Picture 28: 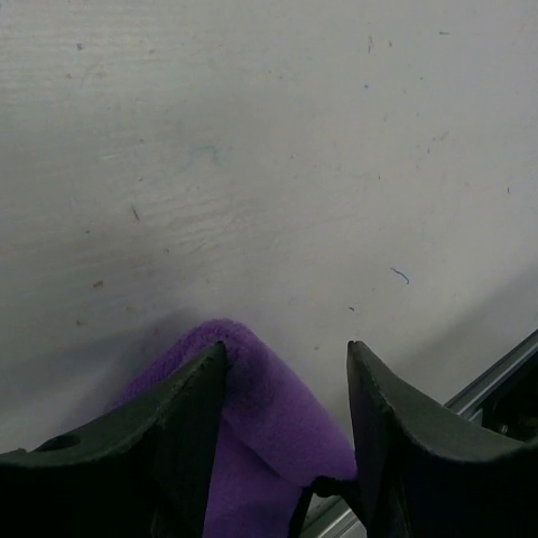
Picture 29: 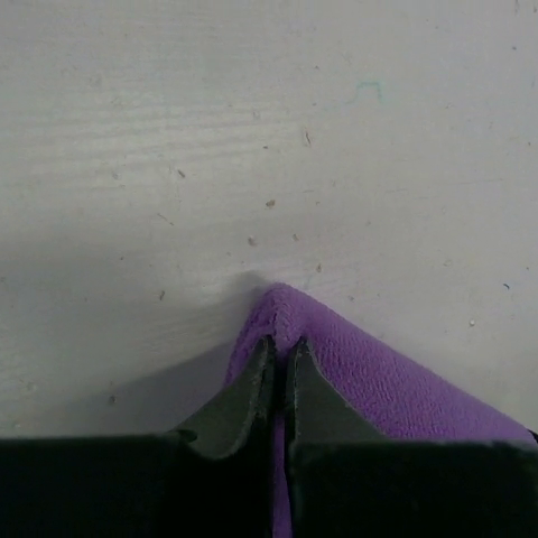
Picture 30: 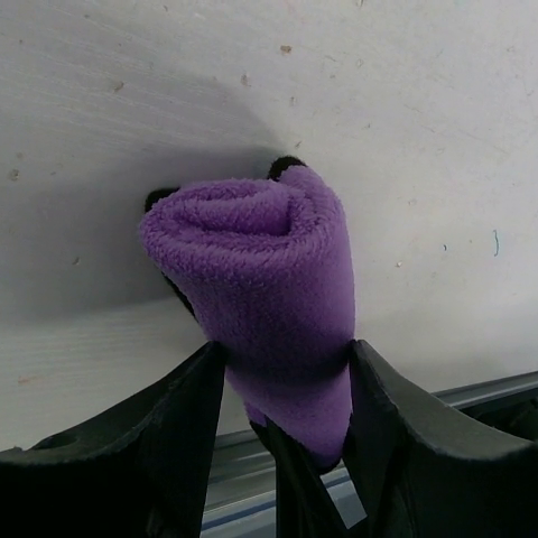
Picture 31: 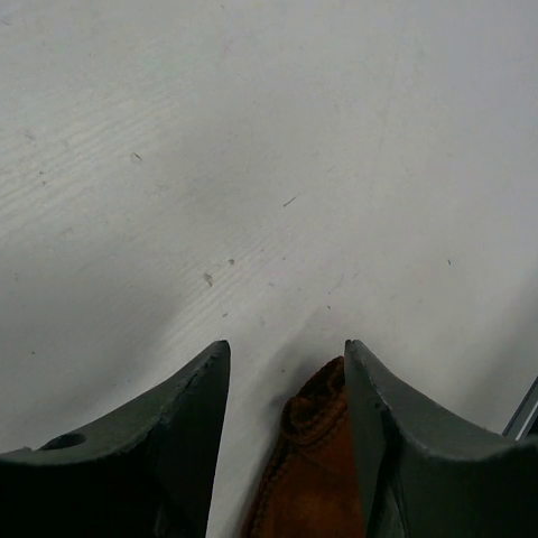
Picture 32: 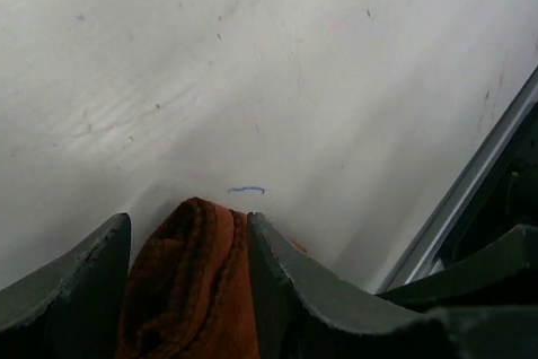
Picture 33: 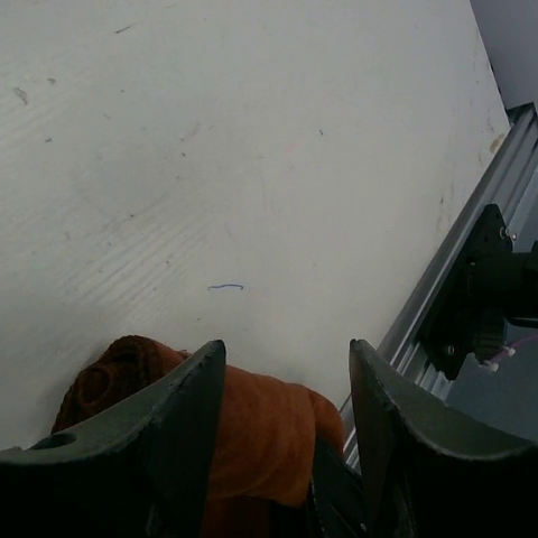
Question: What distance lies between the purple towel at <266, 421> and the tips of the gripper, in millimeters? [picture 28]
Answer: 59

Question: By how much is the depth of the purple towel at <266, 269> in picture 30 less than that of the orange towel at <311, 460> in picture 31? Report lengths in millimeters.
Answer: 124

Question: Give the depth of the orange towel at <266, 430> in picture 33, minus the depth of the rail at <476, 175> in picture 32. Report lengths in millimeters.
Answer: -166

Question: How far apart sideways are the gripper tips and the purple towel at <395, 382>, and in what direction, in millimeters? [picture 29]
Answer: 39 to the right

